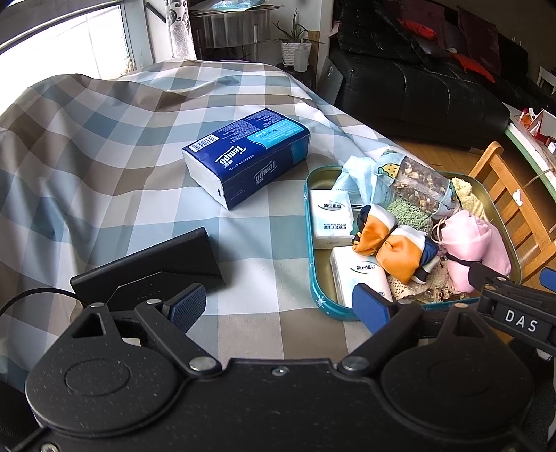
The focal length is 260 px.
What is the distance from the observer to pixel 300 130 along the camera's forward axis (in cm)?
35.4

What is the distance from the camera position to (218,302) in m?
0.261

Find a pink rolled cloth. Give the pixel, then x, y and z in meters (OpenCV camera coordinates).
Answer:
[467, 243], at (0.203, 0.019, 0.223)

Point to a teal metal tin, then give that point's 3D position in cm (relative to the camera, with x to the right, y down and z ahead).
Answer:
(310, 257), at (3.2, 3.2, 26.4)

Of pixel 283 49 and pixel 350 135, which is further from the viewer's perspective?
pixel 283 49

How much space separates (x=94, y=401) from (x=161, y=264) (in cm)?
21.4

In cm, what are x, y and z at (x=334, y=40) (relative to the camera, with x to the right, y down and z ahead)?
(27.3, -92.4, 101.5)

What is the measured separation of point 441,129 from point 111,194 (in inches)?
52.96

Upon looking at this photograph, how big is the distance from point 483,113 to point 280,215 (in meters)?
1.297

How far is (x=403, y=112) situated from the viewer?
96.6 centimetres

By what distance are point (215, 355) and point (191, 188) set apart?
0.237 metres

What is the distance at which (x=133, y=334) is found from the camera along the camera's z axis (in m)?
0.080

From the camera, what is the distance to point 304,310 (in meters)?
0.256

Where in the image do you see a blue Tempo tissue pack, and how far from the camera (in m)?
(246, 156), 0.313 m

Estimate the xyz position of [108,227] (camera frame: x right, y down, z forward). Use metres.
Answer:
(-0.250, 0.001, 0.316)

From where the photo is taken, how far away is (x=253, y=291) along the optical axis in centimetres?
27.0

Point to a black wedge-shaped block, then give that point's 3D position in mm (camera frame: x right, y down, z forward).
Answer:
(152, 264), at (-127, 38, 233)

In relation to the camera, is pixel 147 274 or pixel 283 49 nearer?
pixel 147 274

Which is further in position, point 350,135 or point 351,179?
point 350,135

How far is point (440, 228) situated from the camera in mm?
267

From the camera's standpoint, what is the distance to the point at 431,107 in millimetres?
926
